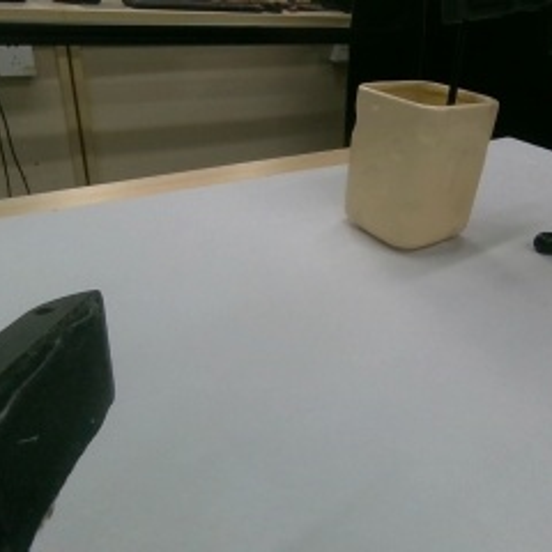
**What's the grasp width for the cup? I need it in cm. Just the number.**
9.7

